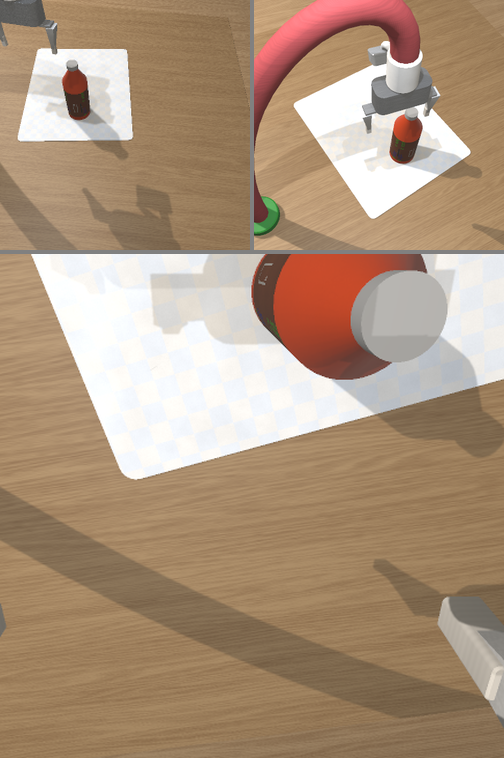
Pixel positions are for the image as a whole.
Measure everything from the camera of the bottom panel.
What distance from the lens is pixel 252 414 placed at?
380 mm

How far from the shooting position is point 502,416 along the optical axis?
40.5cm

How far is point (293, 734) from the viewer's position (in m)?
1.530

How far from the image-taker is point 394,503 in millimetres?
435

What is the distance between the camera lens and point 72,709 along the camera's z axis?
523 mm

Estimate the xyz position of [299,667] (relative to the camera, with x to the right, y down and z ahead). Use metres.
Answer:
(0.051, 0.178, 0.521)

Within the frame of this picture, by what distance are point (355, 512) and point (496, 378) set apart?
157mm

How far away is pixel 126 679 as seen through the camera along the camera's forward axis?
508mm

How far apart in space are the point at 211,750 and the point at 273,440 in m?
1.436

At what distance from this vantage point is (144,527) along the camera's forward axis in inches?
16.61

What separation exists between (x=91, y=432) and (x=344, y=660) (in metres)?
0.360

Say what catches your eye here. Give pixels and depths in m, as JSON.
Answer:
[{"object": "bottle", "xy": [330, 292], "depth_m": 0.189}]

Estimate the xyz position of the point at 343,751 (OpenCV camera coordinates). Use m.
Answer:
(0.301, 0.818, 1.591)

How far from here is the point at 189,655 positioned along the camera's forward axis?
1.639 ft
